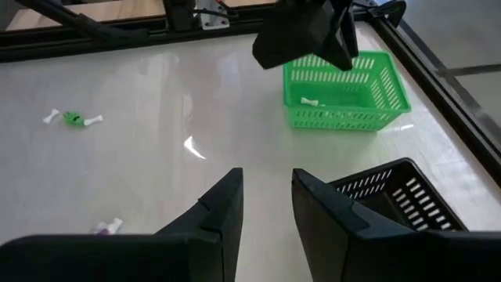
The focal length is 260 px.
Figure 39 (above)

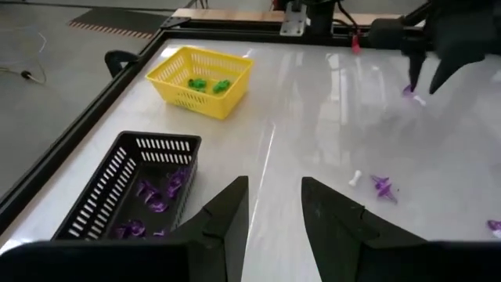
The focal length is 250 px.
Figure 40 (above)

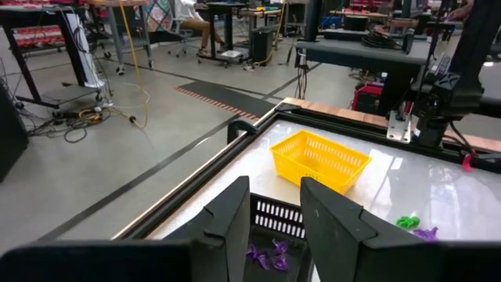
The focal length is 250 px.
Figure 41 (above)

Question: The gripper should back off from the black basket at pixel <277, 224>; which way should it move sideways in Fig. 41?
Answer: Left

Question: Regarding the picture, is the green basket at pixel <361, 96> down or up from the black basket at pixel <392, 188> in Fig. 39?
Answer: Up

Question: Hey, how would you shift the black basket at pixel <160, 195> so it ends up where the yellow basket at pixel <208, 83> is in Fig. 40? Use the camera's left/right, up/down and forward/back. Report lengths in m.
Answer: 0.036 meters right, 0.179 meters up, 0.153 meters forward

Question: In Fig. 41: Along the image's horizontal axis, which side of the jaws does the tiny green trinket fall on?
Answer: Right

